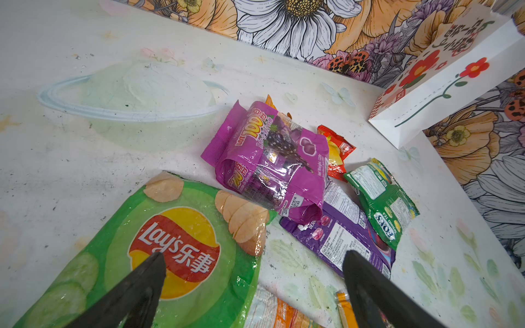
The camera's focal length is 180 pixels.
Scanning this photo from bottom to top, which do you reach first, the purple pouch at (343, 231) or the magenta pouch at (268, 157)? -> the purple pouch
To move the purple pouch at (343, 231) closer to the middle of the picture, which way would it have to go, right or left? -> left
